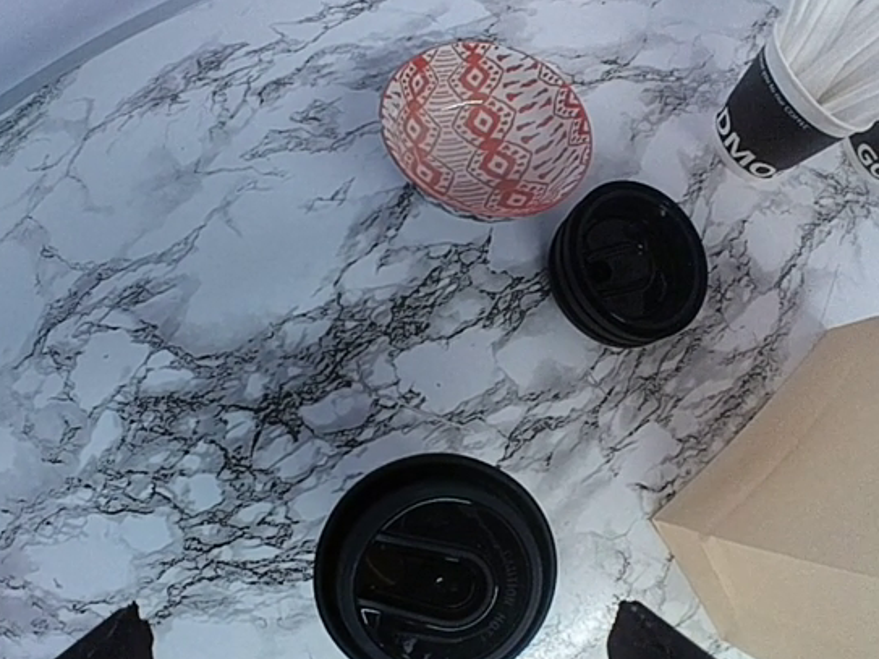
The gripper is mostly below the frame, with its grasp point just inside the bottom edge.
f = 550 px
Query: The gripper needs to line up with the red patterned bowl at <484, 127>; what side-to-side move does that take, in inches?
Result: right 2.7 in
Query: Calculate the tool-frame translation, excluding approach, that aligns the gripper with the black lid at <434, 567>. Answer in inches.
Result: right 0.8 in and down 1.9 in
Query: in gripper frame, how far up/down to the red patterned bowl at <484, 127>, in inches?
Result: up 3.5 in
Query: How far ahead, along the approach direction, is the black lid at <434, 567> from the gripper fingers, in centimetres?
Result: 6.8 cm
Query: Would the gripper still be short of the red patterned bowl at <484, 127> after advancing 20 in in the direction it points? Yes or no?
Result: no
